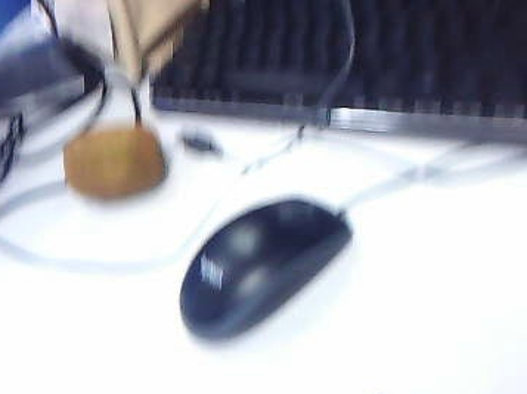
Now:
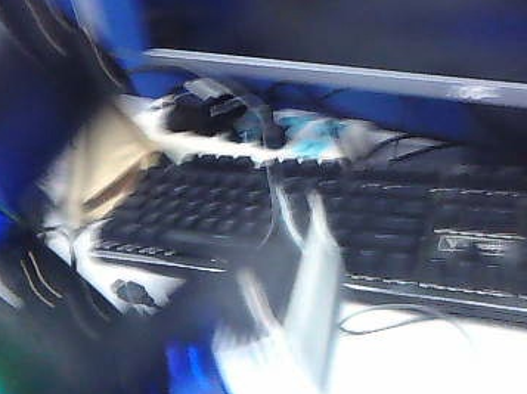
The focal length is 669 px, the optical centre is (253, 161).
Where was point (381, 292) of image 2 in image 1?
[491, 124]
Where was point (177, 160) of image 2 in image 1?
out of view
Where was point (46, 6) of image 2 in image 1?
moved
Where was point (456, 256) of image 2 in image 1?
out of view
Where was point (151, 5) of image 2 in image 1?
out of view
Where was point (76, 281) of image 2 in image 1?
moved
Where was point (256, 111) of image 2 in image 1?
out of view
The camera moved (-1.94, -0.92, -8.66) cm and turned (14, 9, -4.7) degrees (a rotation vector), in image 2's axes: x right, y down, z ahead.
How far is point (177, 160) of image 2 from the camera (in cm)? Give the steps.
Match in image 1: out of view, so can't triangulate
Estimated depth: about 66.9 cm
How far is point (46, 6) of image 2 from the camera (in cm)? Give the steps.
Match in image 1: it moved, so can't triangulate
Estimated depth: about 21.6 cm
